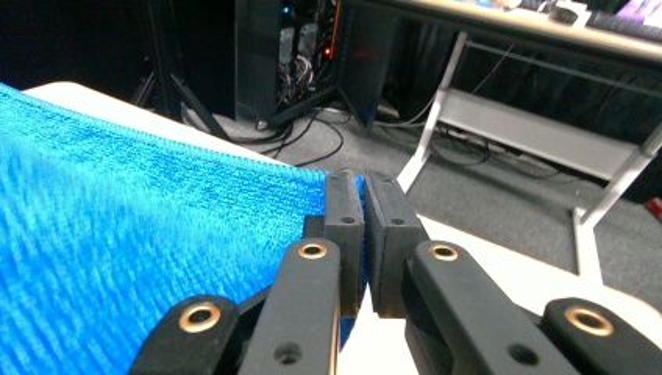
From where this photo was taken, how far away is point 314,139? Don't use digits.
One hundred sixty-nine centimetres
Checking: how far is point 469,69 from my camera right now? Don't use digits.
One hundred sixty-two centimetres
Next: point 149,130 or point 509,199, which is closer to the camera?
Point 149,130
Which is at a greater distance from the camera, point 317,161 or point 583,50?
Point 317,161
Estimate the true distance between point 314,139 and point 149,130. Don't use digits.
One hundred twenty-eight centimetres
